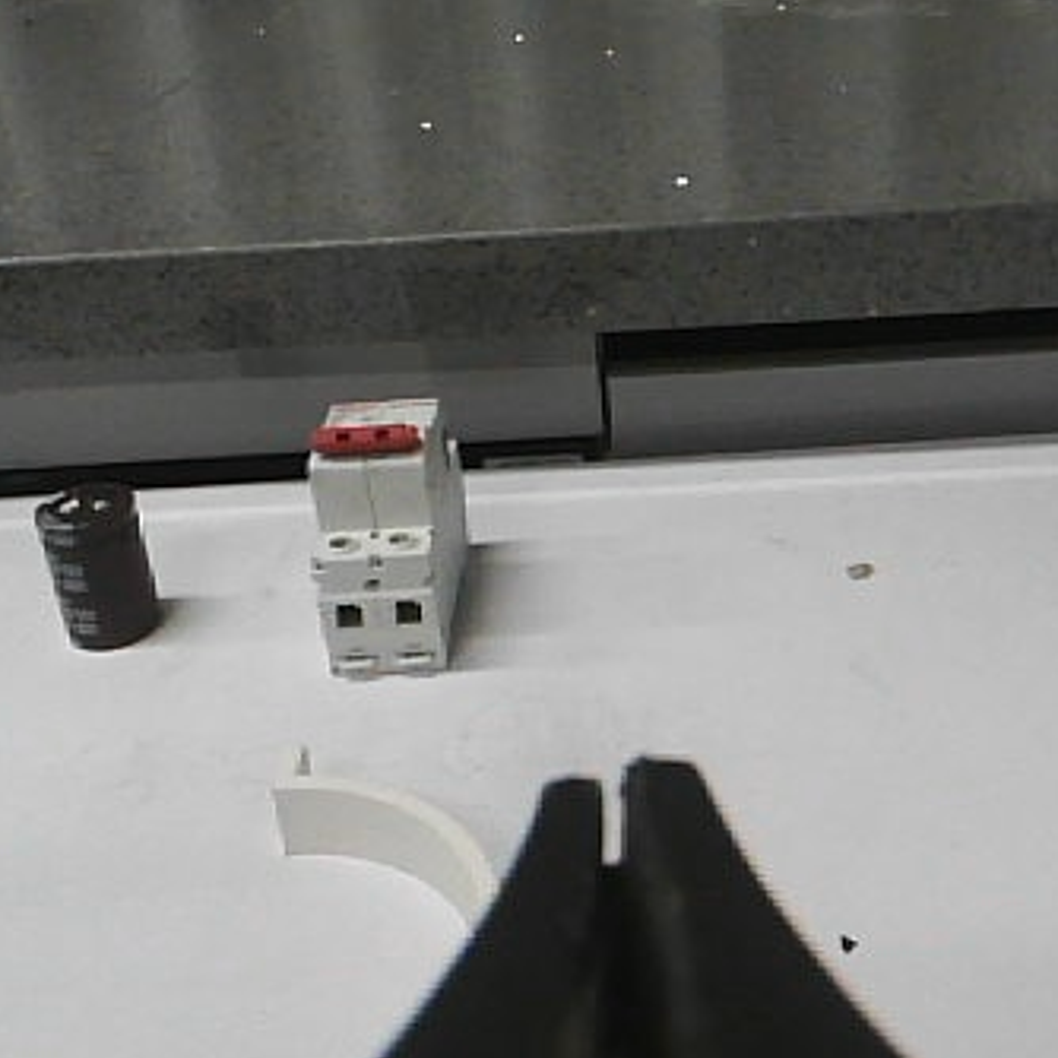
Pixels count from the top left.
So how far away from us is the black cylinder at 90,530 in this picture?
About 48.3 centimetres.
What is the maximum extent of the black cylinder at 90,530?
About 5.3 centimetres.
